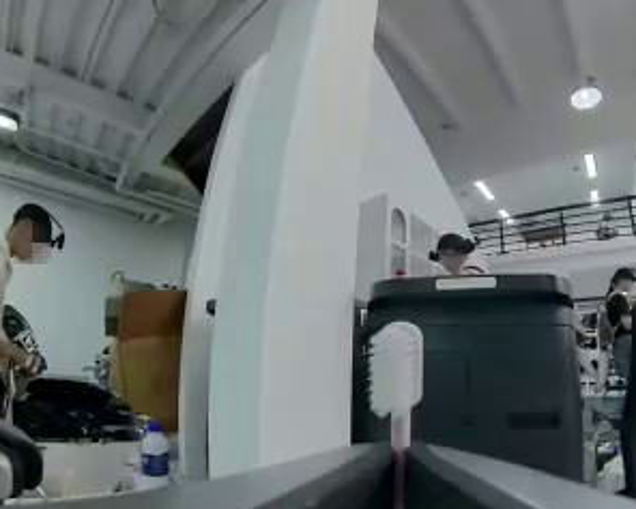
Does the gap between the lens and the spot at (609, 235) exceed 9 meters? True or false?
False
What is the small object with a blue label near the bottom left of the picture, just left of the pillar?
It is a plastic bottle with a blue cap.
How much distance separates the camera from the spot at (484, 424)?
~0.571 meters
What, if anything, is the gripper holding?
It is holding a toothbrush with its white, bristled head pointing up.
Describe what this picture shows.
A gripper holds up a toothbrush in a large white room with a high ceiling, where a few people wearing headgear are around a pillar, a big dark bin-like container and some cluttered surfaces.
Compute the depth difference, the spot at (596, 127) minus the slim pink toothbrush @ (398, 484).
~4.042 meters
